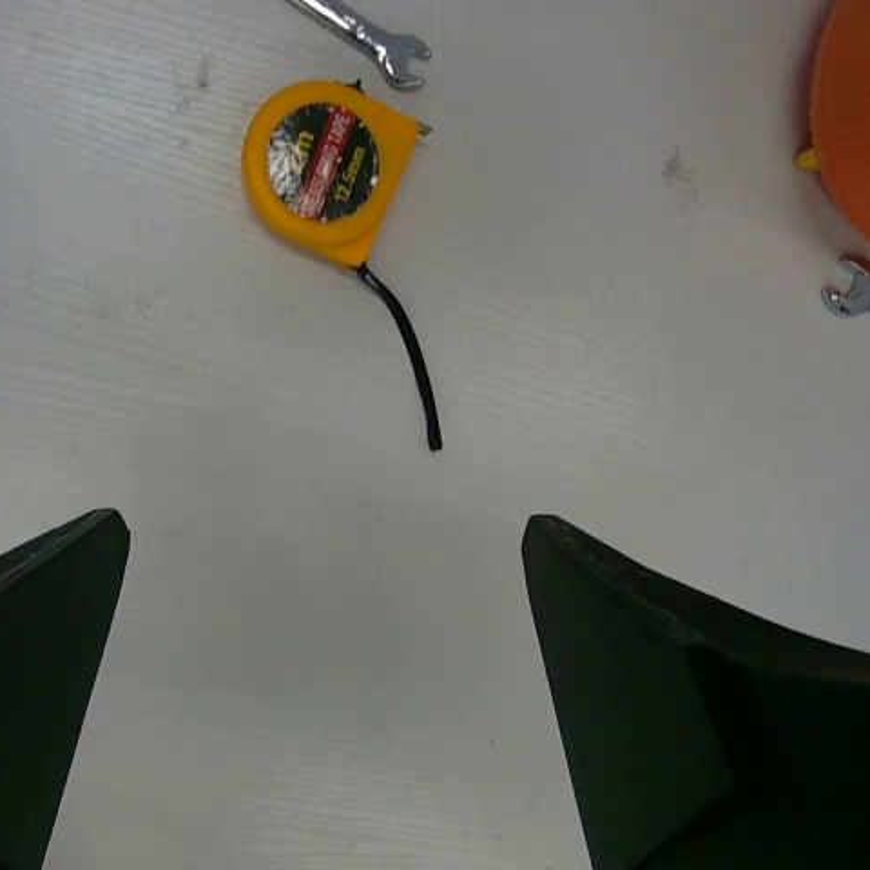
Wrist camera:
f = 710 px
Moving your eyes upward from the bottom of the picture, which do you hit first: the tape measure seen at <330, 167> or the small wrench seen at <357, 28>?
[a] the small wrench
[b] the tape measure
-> b
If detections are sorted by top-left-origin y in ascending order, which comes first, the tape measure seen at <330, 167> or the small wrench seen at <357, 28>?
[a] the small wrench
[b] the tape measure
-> a
